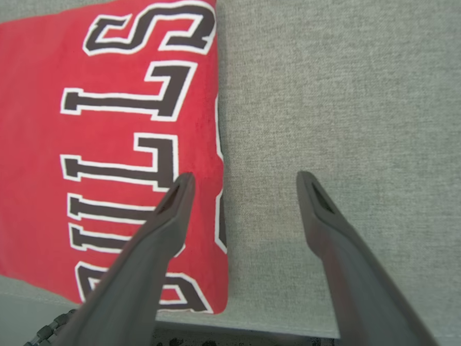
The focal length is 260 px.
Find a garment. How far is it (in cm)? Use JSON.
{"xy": [71, 94], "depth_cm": 12.4}
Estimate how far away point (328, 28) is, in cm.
12.3
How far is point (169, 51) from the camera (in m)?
0.113
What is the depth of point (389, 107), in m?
0.119
